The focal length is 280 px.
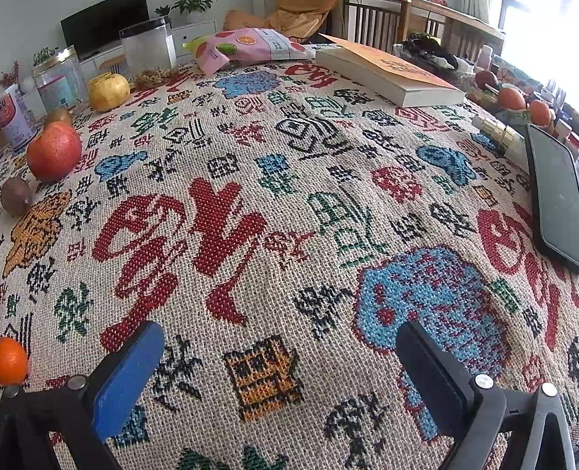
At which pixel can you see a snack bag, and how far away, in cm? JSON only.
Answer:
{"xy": [247, 46], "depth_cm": 35.2}

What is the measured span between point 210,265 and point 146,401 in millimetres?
84

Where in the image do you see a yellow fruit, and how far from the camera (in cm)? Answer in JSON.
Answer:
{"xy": [109, 90], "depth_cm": 29.3}

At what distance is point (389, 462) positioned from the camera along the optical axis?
84mm

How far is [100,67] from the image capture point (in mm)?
1713

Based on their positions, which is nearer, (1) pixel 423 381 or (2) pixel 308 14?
(1) pixel 423 381

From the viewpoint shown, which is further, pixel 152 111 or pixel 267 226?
pixel 152 111

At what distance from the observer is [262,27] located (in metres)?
1.593

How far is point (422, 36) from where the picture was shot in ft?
1.894

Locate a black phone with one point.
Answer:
(555,200)

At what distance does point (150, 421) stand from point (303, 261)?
0.117 m

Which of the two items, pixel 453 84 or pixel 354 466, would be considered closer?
pixel 354 466

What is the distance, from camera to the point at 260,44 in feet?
1.189

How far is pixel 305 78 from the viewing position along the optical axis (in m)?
0.336

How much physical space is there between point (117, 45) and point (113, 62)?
0.344 m

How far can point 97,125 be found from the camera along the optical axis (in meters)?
0.290

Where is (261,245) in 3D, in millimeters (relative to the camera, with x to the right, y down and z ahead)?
(-16, 6, 160)

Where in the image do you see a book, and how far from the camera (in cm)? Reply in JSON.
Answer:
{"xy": [390, 70], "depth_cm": 28.2}

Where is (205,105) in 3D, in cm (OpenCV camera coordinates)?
(-9.6, -15.2, 28.7)

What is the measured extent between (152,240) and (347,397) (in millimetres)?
146

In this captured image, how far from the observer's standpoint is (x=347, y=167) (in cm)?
20.7
